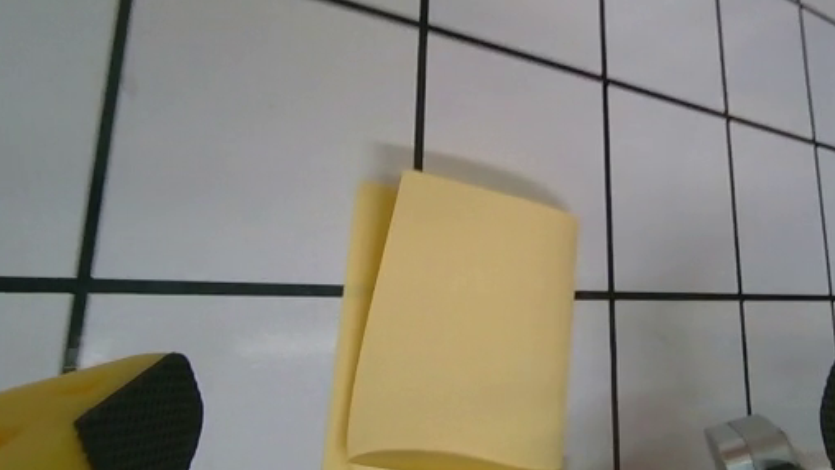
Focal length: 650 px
Operator: How far ahead of your fingertips is the paper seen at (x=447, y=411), counting only the way the gripper faces? I need it in mm. Number only.
Robot: 93
Operator: Does the paper appear on the left or right relative to the tool tip?
Robot: left
Operator: How far vertically does the paper sit from the gripper's forward line, in the gripper's own frame? I need it in mm.
Robot: down: 111
